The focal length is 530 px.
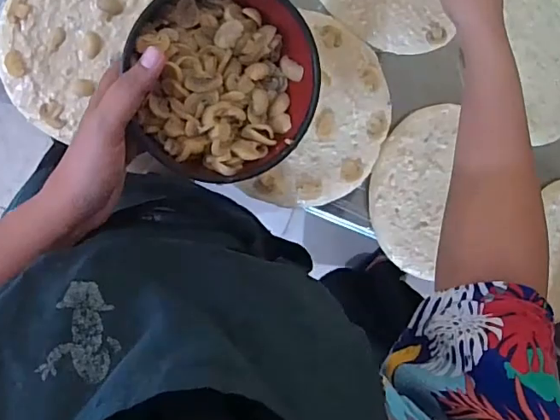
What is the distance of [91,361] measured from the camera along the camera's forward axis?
21.0cm

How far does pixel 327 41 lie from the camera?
1.667 ft

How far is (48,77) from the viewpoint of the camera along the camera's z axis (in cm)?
45.0

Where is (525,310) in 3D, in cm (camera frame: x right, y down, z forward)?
(17.0, 6.3, 32.7)

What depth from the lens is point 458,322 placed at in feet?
1.10

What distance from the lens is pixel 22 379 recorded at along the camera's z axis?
0.631ft

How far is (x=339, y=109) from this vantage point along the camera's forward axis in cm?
53.3

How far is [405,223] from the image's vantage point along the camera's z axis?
577 millimetres

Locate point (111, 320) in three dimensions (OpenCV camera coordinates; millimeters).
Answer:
(-80, 52, 237)

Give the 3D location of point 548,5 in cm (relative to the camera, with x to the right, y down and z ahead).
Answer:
(34.1, -25.8, 55.9)

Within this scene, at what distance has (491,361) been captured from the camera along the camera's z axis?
28.7 centimetres

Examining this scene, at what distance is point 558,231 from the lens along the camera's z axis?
0.64m
